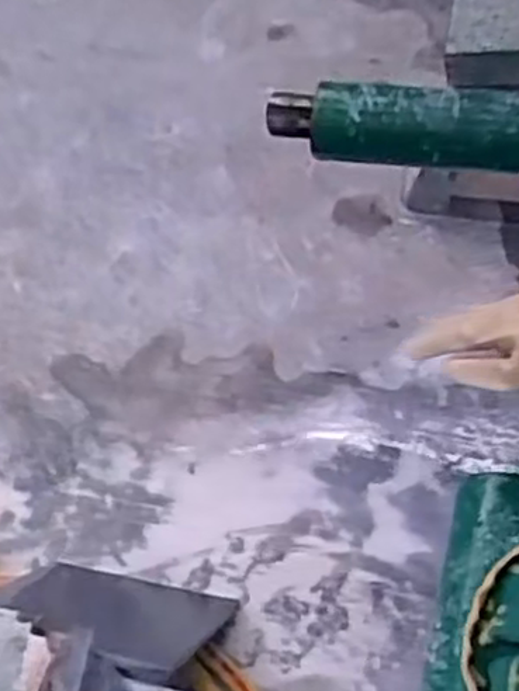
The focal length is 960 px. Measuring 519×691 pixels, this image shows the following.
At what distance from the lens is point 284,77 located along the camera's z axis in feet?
6.746

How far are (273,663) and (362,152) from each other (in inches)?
28.18

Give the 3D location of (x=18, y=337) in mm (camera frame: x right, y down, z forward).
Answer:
(-430, -14, 1726)

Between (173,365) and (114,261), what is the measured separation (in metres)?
0.286

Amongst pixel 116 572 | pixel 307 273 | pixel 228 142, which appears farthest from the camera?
pixel 228 142

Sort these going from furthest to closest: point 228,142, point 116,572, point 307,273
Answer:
1. point 228,142
2. point 307,273
3. point 116,572

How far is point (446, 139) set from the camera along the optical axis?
0.997m

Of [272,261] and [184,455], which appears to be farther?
[272,261]

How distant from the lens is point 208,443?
5.092 feet

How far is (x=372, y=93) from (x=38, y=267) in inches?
37.50

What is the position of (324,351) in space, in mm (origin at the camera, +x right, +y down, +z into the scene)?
(110, 11, 1621)

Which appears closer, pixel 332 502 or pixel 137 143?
pixel 332 502

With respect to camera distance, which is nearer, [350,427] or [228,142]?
[350,427]

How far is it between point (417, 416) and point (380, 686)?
419 millimetres

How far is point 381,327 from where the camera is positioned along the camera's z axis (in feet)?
5.327

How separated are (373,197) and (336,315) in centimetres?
28.0

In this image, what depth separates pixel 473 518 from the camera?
0.727 meters

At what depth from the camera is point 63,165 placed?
1.993 meters

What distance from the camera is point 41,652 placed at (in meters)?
1.011

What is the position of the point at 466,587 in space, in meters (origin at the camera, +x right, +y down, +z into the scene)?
(0.152, 0.178, 0.698)

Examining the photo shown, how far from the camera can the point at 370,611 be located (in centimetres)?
134.8

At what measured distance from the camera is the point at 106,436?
5.180 ft

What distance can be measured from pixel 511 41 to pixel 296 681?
99.0cm
